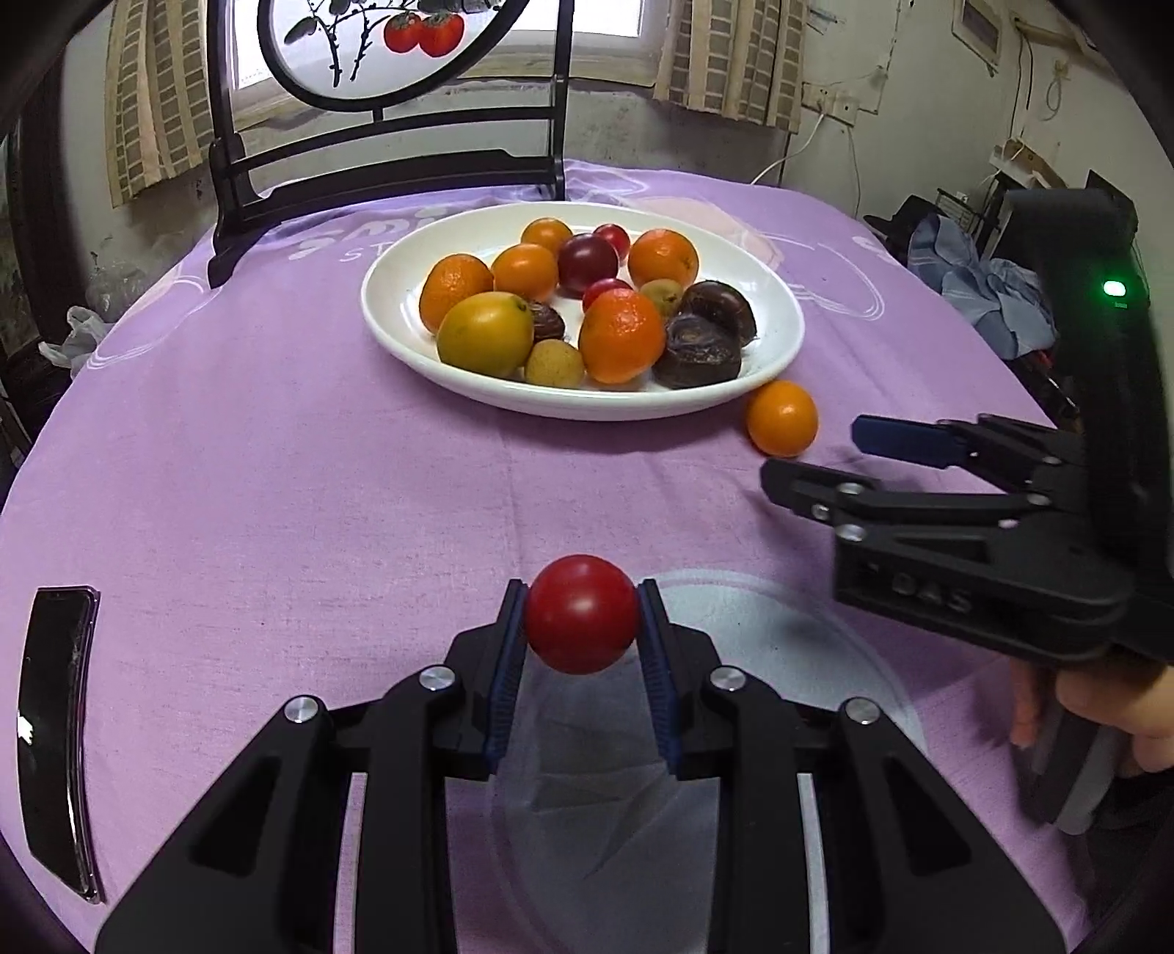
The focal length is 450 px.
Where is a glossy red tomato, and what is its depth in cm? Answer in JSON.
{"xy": [580, 617], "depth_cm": 10.3}
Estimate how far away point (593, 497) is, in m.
0.18
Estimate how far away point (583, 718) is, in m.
0.13
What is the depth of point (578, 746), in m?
0.12
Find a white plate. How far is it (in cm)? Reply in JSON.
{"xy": [393, 282], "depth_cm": 23.7}
